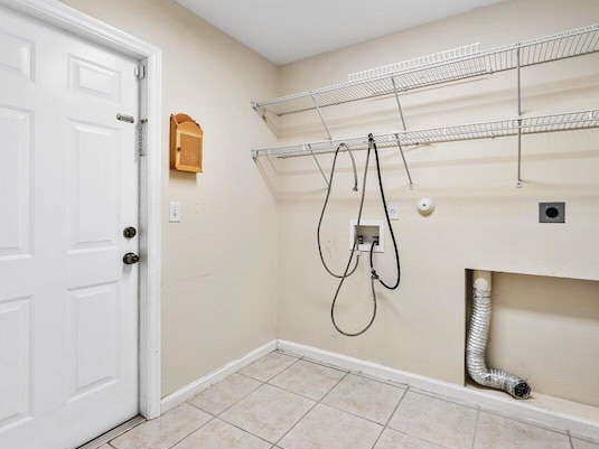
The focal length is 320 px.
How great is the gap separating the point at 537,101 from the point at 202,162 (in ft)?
6.75

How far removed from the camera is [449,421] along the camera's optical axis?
180cm

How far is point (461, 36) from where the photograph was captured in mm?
1960

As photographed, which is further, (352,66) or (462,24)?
(352,66)

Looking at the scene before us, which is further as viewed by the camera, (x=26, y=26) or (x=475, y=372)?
(x=475, y=372)

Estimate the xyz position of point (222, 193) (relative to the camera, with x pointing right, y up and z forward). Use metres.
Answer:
(-0.54, 0.22, 2.32)

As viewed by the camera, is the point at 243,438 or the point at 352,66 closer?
the point at 243,438

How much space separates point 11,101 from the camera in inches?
57.0

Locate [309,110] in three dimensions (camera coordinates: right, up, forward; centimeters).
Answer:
(9, 94, 262)

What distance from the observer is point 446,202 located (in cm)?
203

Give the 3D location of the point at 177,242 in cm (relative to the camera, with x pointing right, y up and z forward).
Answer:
(-75, -11, 205)

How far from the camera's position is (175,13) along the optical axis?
78.1 inches

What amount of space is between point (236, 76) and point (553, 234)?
2325mm

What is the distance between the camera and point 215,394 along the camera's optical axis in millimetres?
2155

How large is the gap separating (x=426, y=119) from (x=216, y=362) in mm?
2210

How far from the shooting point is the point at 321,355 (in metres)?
2.58

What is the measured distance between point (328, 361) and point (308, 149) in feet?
5.40

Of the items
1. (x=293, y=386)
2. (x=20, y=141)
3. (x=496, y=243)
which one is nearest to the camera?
(x=20, y=141)

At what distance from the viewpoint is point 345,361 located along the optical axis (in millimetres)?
2459

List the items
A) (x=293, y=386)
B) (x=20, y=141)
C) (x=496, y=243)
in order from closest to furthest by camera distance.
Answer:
1. (x=20, y=141)
2. (x=496, y=243)
3. (x=293, y=386)

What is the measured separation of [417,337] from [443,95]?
1632mm

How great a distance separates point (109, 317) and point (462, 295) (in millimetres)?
2073

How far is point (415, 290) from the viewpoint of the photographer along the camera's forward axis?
2.17 m
